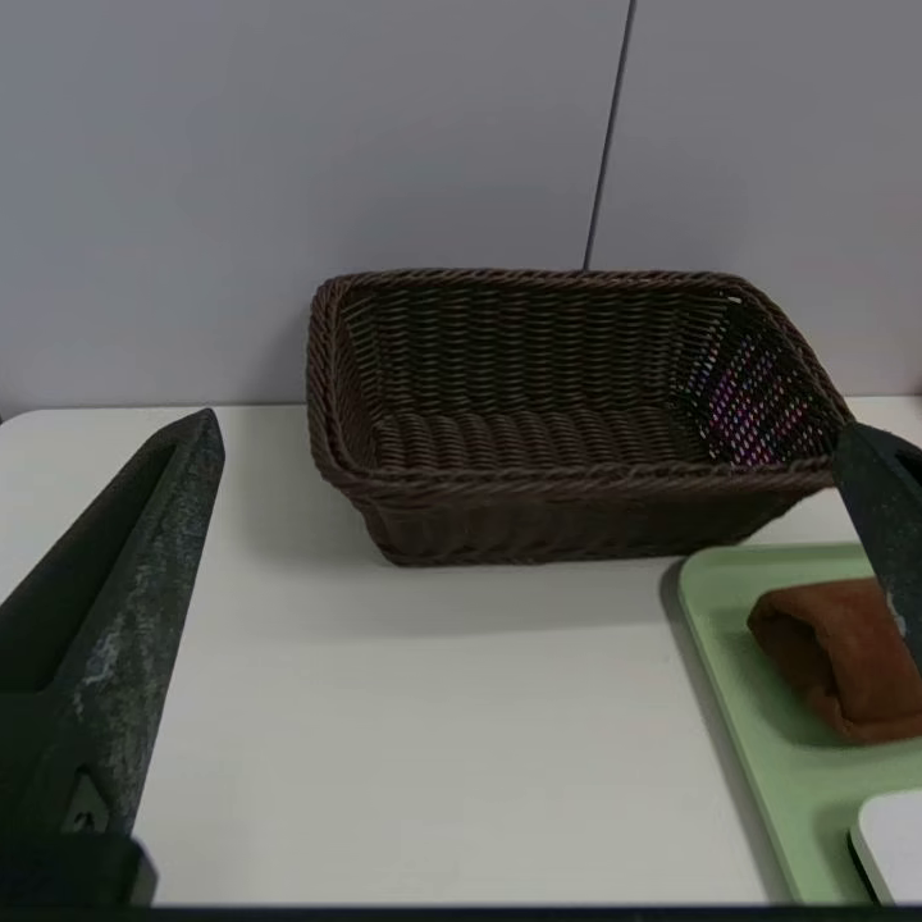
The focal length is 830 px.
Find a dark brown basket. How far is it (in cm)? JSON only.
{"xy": [569, 414], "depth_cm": 58.2}
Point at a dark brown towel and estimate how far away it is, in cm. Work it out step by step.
Position in the image: (825, 625)
Edges: (804, 586), (875, 742)
Size in the image = sqrt((875 - 804)**2 + (742 - 586)**2) = 171 px
Actual size ~ 8.0 cm
Distance = focal length * actual size / size in the image = 830 * 8.0 / 171 = 38.8 cm
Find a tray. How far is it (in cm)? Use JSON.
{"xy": [813, 772], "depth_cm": 39.8}
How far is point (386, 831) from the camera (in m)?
0.37
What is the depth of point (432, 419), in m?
0.57
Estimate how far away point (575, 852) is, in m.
0.37
